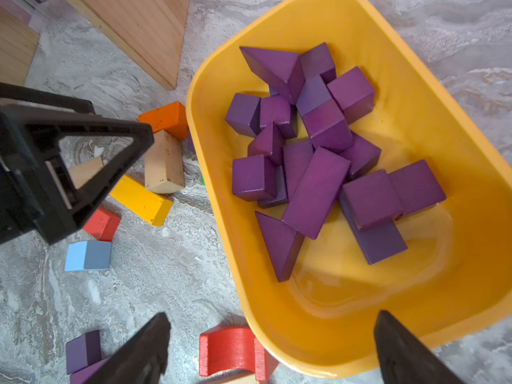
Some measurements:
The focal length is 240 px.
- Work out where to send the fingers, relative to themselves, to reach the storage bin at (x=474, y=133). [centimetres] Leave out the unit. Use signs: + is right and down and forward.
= (11.1, -5.7, 6.5)
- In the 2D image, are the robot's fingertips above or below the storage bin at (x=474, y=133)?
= below
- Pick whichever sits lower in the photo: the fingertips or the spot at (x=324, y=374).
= the spot at (x=324, y=374)
